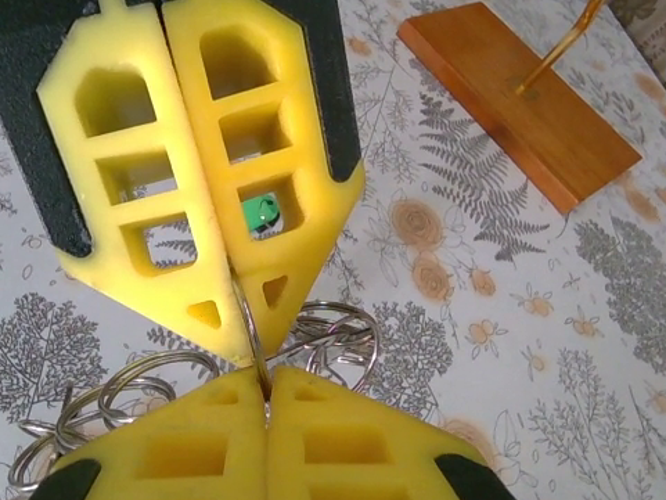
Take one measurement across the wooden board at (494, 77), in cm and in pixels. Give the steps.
True span ~ 20.8 cm
Opposite edges: (431, 14), (602, 186)
Span in pixels = sqrt((602 - 431)**2 + (186 - 14)**2) = 243 px
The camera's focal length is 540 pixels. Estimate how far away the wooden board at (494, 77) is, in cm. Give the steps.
Distance from the camera = focal length * true span / span in pixels = 540 * 20.8 / 243 = 46.2 cm
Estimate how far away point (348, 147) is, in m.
0.088
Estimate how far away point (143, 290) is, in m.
0.086
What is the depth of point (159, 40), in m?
0.078
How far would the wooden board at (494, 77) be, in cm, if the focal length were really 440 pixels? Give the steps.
Distance from the camera = focal length * true span / span in pixels = 440 * 20.8 / 243 = 37.7 cm
